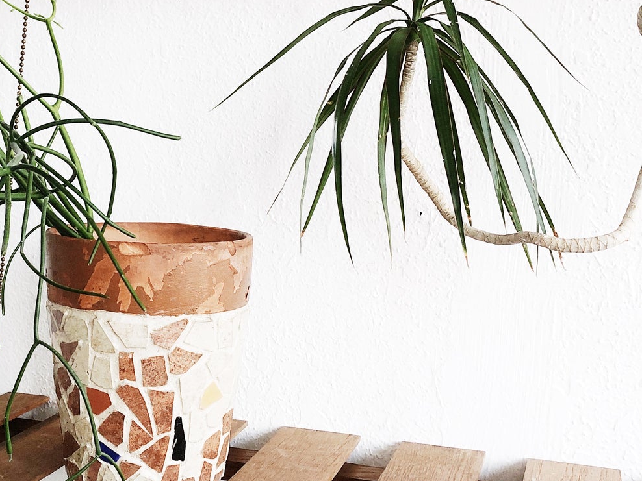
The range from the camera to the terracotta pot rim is 105.2 centimetres.
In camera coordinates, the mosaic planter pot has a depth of 92.0 centimetres.
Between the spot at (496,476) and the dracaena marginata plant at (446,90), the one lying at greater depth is the spot at (496,476).
